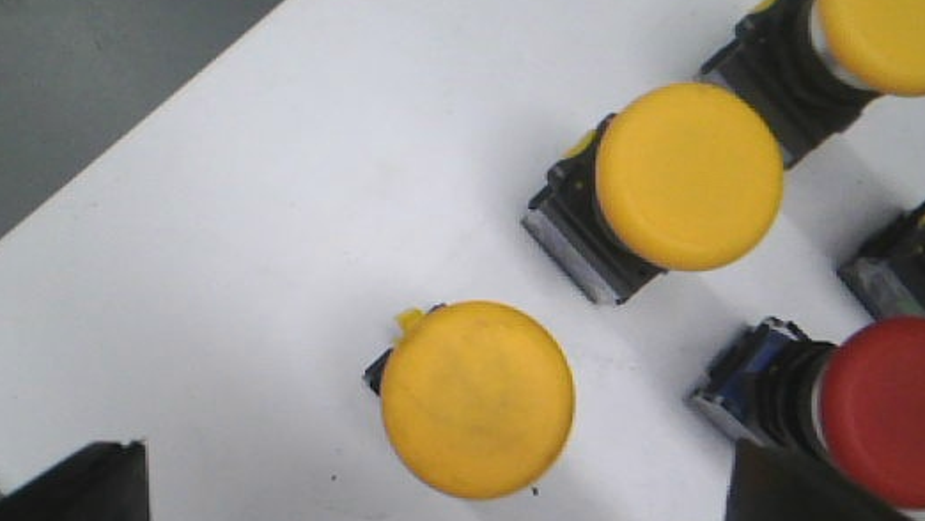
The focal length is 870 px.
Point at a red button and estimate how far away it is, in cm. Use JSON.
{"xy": [913, 399], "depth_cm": 17.4}
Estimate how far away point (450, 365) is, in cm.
16.6
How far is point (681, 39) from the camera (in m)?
0.255
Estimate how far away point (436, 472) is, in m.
0.165
